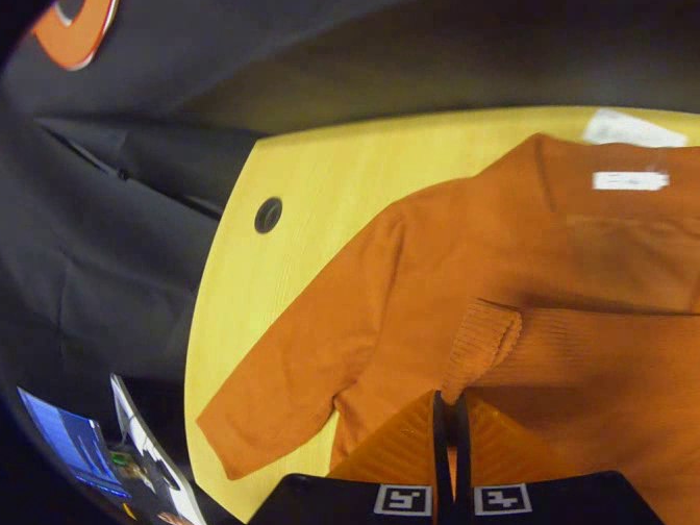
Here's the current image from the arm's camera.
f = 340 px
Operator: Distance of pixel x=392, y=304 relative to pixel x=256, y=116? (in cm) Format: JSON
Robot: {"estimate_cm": 34.3}
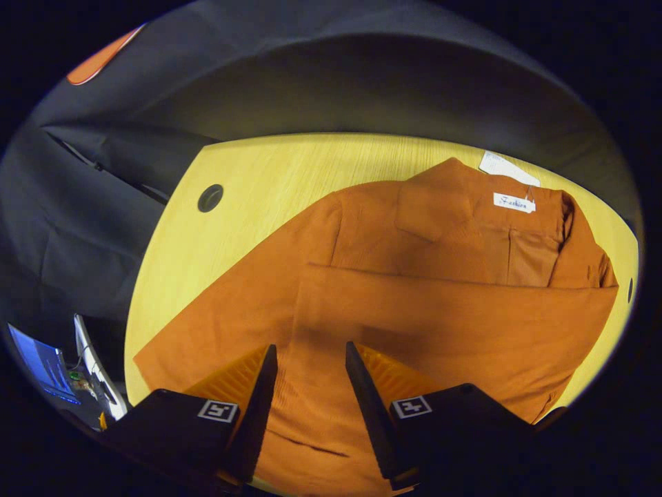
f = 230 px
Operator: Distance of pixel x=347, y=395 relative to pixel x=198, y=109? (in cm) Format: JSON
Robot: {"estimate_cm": 44.7}
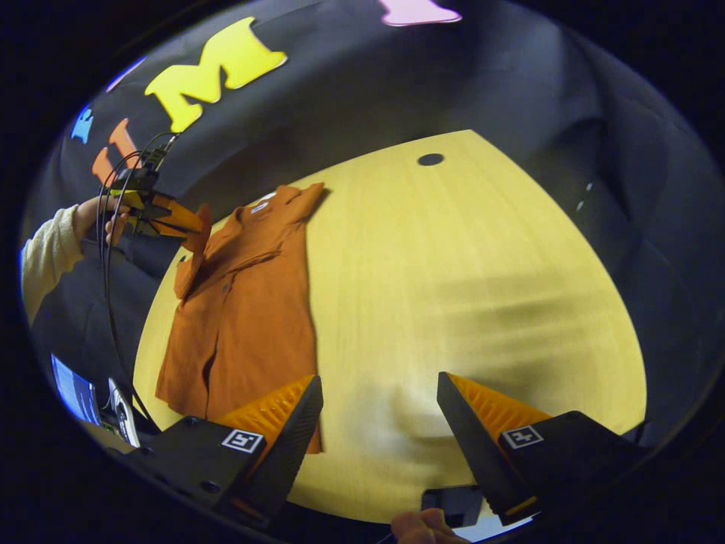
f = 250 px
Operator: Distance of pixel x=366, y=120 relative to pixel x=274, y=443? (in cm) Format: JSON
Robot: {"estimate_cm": 61.5}
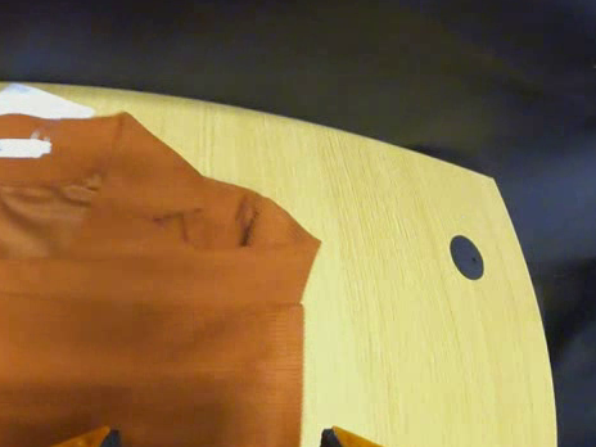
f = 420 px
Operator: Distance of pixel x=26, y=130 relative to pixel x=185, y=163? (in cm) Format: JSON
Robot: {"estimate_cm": 13.5}
